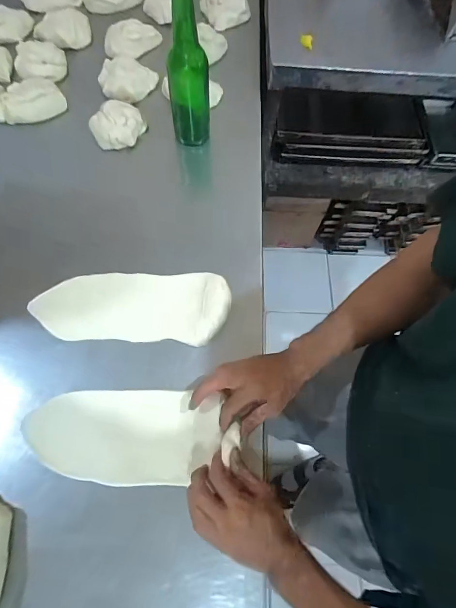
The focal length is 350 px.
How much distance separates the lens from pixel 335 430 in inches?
22.26

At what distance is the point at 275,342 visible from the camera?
1475 mm

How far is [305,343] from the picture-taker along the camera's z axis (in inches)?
19.77

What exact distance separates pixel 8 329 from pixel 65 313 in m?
0.105

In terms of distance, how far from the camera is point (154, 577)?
448 millimetres

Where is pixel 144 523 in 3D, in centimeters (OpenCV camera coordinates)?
(-11.5, 30.1, 48.0)

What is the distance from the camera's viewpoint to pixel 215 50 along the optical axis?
761 mm

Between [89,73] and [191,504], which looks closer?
[191,504]

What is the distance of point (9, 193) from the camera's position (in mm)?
638

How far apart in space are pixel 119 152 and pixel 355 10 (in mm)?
756

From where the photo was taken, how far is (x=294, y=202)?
128.2cm

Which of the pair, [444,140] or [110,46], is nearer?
[110,46]

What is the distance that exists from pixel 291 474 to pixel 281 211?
948 millimetres

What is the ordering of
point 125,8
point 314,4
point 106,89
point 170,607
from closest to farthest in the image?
point 170,607, point 106,89, point 125,8, point 314,4

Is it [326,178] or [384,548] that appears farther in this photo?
[326,178]

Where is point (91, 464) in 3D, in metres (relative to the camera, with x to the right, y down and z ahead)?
(-0.184, 0.216, 0.471)

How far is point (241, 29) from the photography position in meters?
0.822

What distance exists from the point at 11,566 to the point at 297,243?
1.378m

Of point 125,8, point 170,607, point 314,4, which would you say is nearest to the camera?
point 170,607

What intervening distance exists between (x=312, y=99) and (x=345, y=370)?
2.035 ft

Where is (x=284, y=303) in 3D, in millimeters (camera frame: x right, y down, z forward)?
(235, -1, 1460)

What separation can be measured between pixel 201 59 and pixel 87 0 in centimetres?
44.8

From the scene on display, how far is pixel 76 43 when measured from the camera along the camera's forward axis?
765 mm
